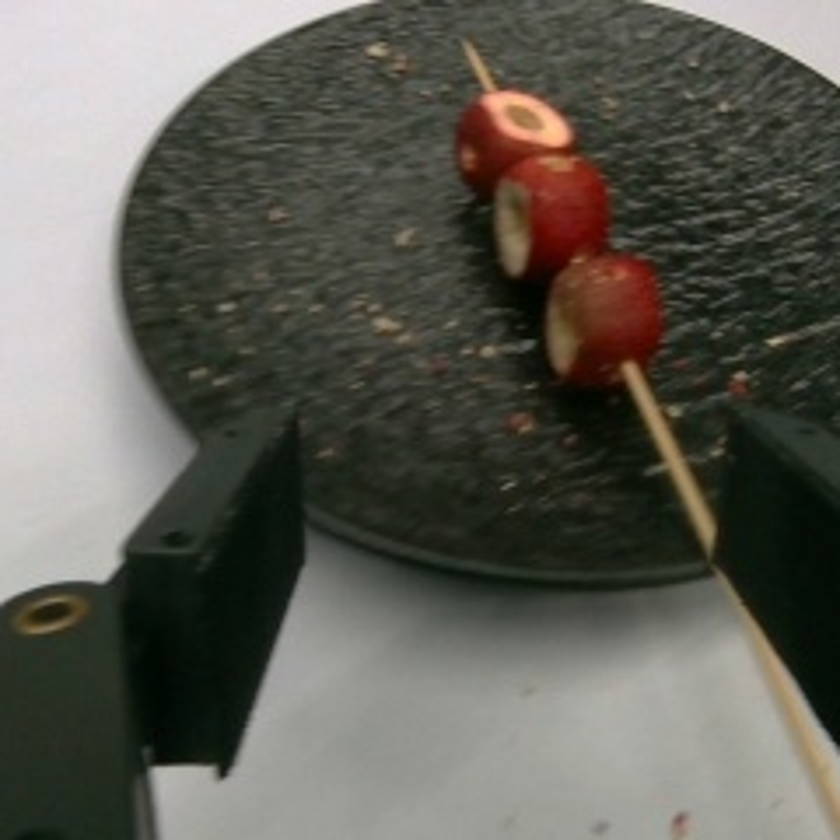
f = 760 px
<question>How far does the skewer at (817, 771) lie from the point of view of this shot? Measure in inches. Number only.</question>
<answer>5.4</answer>
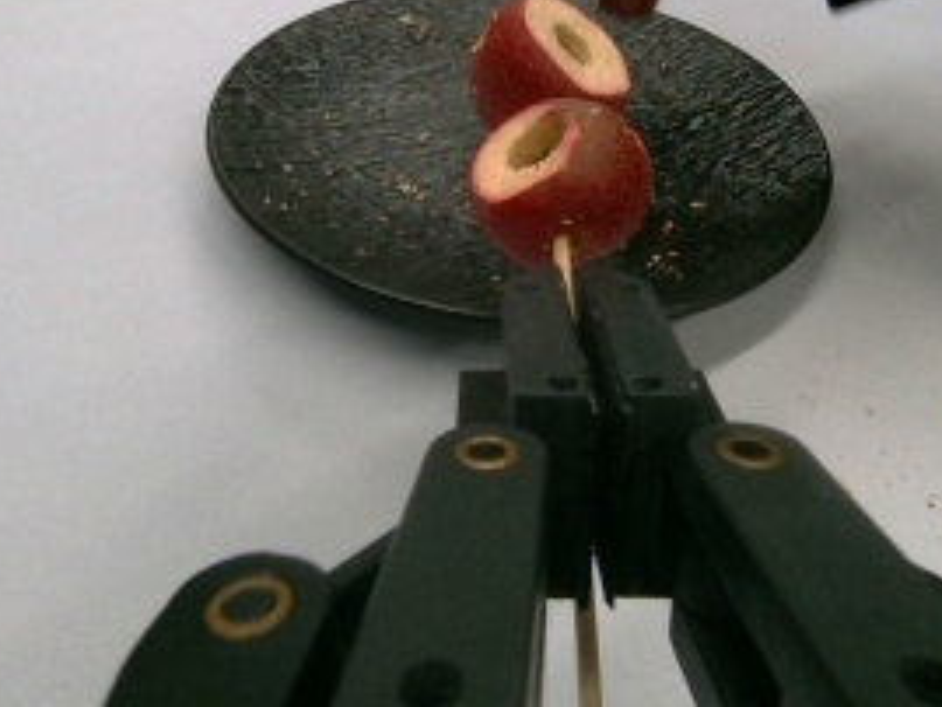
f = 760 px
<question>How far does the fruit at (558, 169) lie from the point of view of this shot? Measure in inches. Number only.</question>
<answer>5.7</answer>
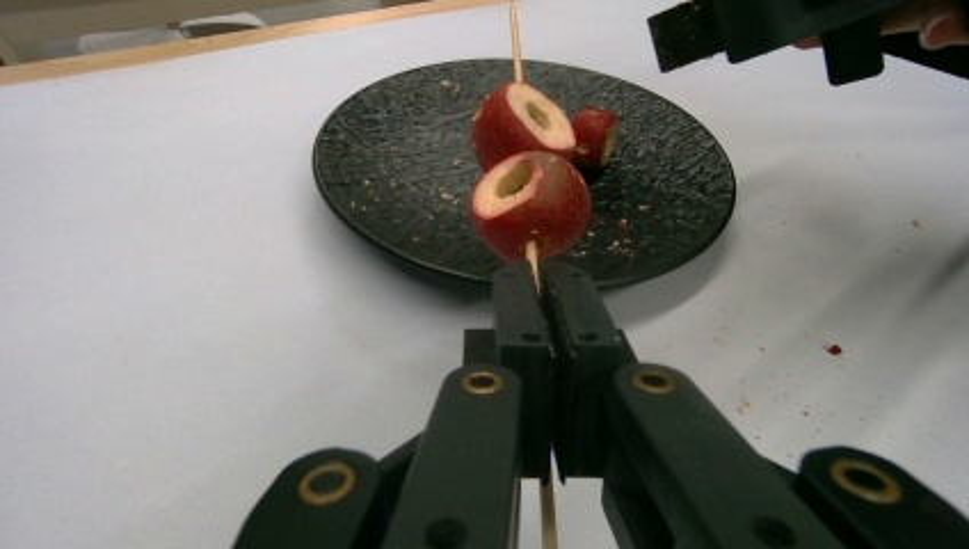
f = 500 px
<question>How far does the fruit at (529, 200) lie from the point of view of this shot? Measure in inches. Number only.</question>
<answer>5.4</answer>
